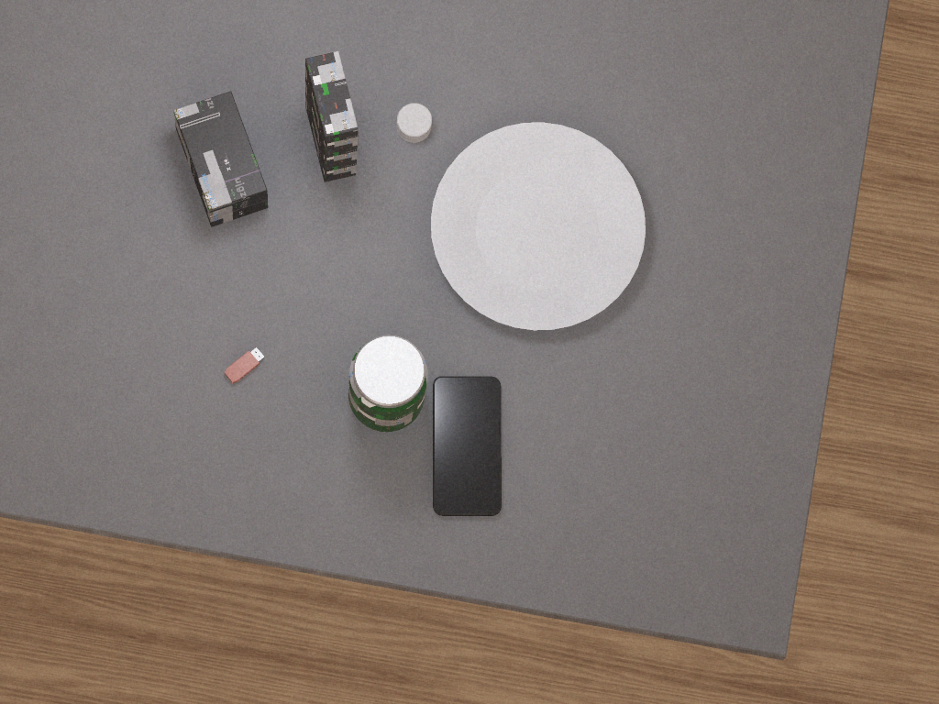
As far as I can tell, the phone near (467,445) is 3.88 m from the camera.
The camera sees the cylinder near (414,123) at a depth of 3.94 m.
As far as I can tell, the box near (221,159) is 3.87 m from the camera.
From the lens, point (354,383) is about 3.78 m away.
From the viewpoint of this photo, point (400,221) is 3.94 m away.
Comparing how far point (229,137) and point (411,676) are from the camera, the nearer is point (229,137).
The camera depth at point (558,126) is 3.95 m.
In camera coordinates, point (553,238) has a depth of 3.94 m.
